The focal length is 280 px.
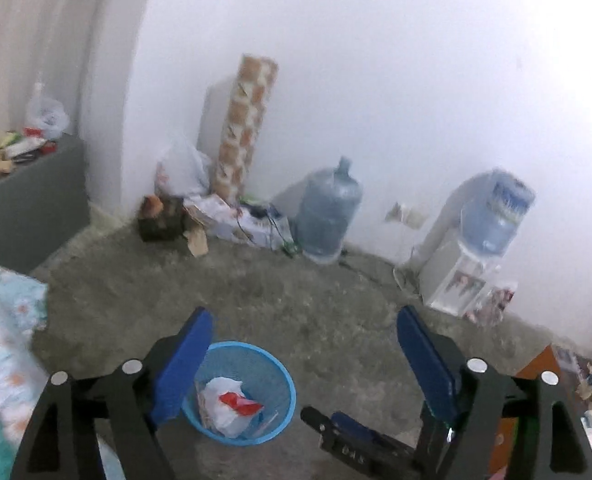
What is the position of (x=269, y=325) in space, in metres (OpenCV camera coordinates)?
(-0.094, 0.304, 0.968)

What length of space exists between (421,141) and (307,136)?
0.548m

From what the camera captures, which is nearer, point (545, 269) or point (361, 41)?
point (361, 41)

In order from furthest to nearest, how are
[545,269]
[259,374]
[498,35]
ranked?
[545,269], [498,35], [259,374]

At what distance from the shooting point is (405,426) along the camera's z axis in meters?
0.739

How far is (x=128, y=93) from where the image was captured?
834 millimetres

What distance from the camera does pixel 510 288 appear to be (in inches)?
53.70

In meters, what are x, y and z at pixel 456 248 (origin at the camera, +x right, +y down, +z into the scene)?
(0.758, 0.041, 1.184)

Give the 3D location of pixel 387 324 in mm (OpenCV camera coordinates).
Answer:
(390, 365, 1127)

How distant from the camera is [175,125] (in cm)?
121.2

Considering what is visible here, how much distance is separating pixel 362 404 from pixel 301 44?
4.868ft

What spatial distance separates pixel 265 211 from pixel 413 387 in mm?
1033

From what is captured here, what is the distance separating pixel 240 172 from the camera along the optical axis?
52.66 inches

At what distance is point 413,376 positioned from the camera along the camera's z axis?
926 mm

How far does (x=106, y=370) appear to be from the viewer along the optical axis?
2.042 feet

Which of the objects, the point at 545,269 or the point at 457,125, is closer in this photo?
the point at 457,125

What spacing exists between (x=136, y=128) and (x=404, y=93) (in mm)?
1170

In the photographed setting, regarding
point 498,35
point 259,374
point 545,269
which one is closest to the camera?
point 259,374

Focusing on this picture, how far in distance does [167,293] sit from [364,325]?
30.54 inches

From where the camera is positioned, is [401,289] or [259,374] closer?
[259,374]

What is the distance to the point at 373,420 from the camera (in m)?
0.743

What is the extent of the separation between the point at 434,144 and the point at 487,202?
366 mm

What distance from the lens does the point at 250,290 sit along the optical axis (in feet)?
3.550
